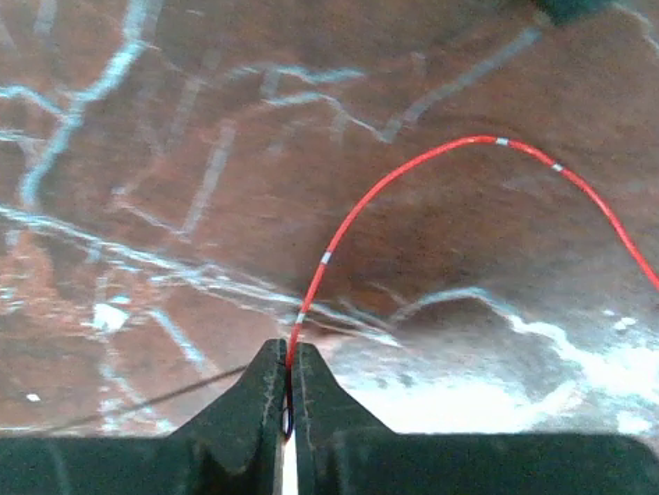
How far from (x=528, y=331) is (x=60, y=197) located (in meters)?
0.14

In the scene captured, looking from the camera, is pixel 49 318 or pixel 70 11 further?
pixel 49 318

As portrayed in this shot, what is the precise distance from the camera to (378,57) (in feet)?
0.44

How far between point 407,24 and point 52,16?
9.5 centimetres

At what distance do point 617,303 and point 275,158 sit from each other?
9.4 cm

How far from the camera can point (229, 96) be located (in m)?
0.14

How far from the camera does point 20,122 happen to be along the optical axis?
0.16 m

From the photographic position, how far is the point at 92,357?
177 millimetres

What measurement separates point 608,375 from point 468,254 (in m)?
0.05

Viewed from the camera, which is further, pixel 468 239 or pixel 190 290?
pixel 190 290

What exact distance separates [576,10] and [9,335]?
0.19 meters

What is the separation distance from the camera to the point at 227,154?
0.485 feet

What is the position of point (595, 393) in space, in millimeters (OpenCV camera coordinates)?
(70, 39, 146)

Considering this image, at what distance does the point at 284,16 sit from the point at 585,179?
0.267 feet

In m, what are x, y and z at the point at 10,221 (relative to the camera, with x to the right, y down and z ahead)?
(-0.102, -0.009, 0.168)

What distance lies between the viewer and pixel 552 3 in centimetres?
11.3

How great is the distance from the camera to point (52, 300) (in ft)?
0.57

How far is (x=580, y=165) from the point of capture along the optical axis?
0.13 m

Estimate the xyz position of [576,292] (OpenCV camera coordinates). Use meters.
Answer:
(0.061, 0.011, 0.140)

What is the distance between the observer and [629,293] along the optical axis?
137 mm

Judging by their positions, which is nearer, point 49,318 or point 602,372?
point 602,372
